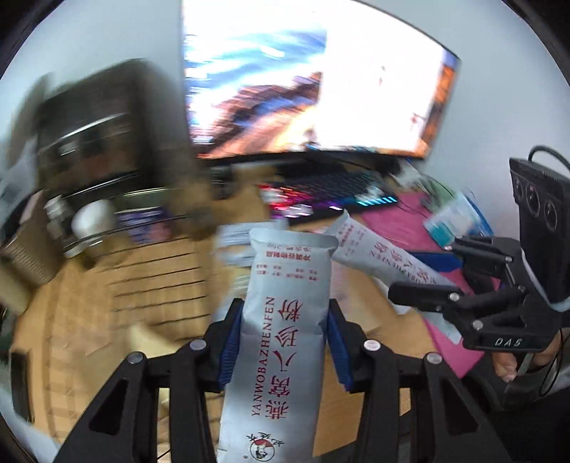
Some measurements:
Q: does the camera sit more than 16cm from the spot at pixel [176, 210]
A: Yes
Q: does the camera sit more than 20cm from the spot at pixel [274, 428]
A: No
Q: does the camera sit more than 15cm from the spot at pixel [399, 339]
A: Yes
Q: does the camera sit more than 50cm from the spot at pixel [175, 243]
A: No
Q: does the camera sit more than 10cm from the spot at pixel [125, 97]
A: Yes
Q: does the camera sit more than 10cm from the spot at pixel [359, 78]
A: Yes
